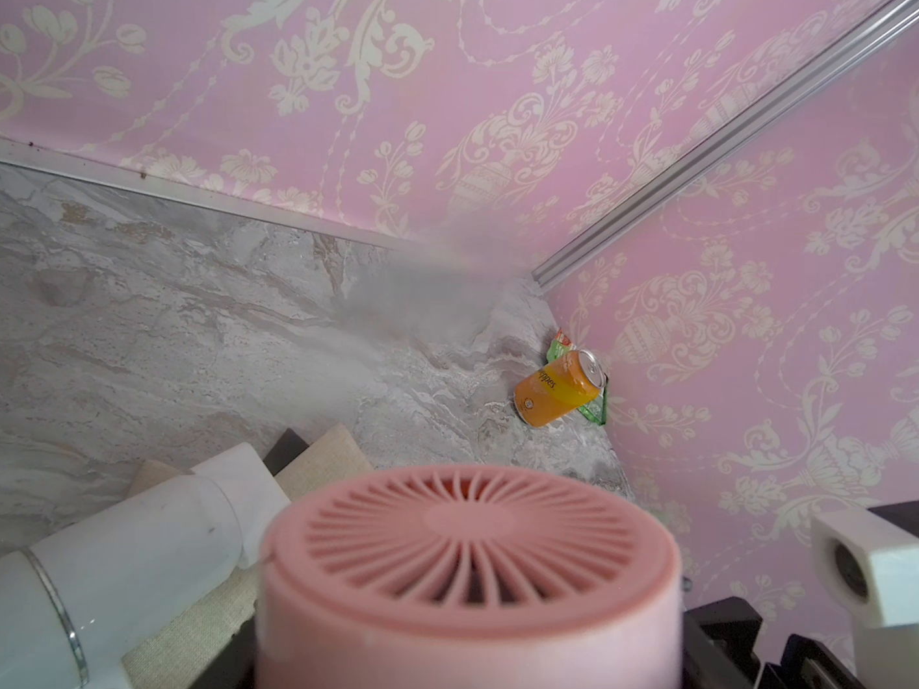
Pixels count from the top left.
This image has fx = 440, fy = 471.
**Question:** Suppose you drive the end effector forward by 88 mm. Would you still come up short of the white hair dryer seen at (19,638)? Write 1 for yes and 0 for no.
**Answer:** 0

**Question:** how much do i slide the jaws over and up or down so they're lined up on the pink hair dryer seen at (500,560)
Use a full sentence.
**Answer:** Pointing the fingers straight at the pink hair dryer seen at (500,560) calls for a shift of 5 mm right and 28 mm up.

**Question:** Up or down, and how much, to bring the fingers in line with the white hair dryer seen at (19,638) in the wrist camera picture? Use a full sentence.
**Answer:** In the wrist camera image, the vertical offset of the white hair dryer seen at (19,638) from the gripper's pointing line is 90 mm down.

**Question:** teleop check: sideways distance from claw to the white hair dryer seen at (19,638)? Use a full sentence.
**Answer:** The left/right displacement of the white hair dryer seen at (19,638) relative to the tool tip is 180 mm left.

